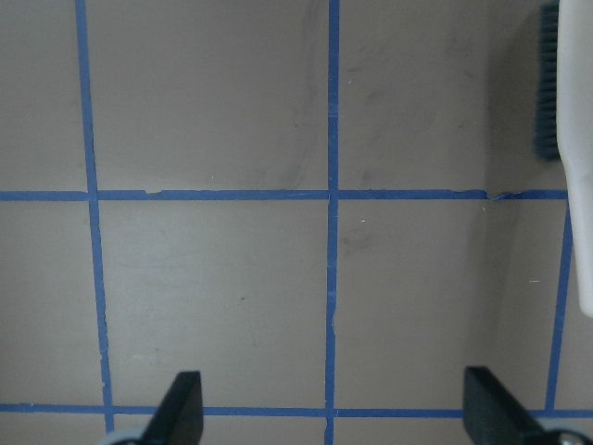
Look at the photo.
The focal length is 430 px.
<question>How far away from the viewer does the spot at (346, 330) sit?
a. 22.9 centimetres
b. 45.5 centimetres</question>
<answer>b</answer>
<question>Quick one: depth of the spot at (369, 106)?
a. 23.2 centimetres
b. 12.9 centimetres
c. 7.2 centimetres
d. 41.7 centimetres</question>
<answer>d</answer>
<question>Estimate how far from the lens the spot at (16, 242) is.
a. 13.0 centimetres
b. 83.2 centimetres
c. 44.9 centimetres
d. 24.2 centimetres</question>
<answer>c</answer>
